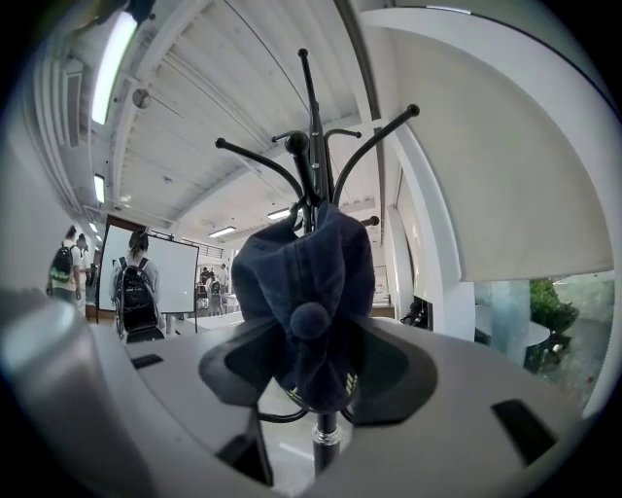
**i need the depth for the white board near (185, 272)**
approx. 1.60m

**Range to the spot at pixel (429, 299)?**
approx. 1.33m

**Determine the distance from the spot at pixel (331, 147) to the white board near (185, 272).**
approx. 2.58m

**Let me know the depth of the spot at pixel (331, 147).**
approx. 1.74m

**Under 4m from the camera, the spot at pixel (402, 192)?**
yes

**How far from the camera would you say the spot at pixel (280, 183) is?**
approx. 2.38m

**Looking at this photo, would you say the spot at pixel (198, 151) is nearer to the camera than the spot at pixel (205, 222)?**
yes

